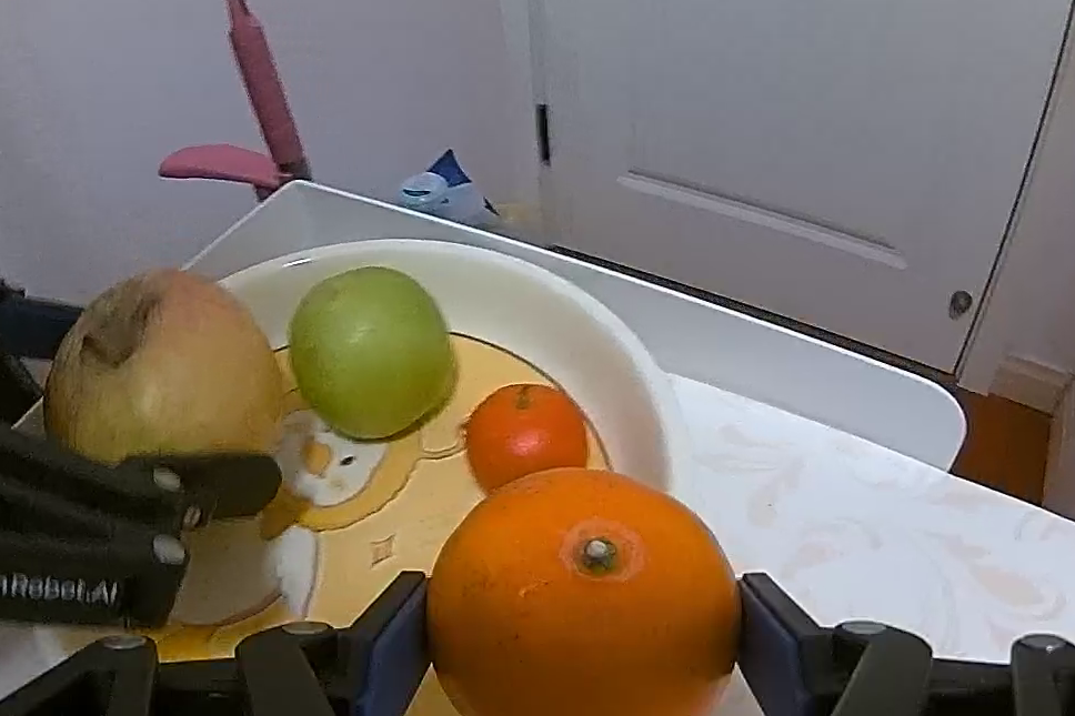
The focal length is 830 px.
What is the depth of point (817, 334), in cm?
137.8
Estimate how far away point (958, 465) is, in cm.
118.5
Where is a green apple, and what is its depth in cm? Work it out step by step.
Location: (368, 349)
Edges: (345, 270), (396, 438)
Size in pixels = sqrt((396 - 345)^2 + (438 - 270)^2) = 176 px
Actual size: about 5.4 cm
Depth = focal length * actual size / size in pixels = 830 * 5.4 / 176 = 25.5 cm
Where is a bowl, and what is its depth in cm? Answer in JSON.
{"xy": [632, 366], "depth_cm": 24.9}
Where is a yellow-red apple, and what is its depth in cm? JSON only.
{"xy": [166, 366], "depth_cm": 18.9}
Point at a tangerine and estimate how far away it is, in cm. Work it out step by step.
Location: (526, 433)
Edges: (465, 448), (584, 416)
Size in pixels = sqrt((584 - 465)^2 + (448 - 416)^2) = 123 px
Actual size: about 3.6 cm
Depth = focal length * actual size / size in pixels = 830 * 3.6 / 123 = 24.3 cm
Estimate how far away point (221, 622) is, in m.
0.219
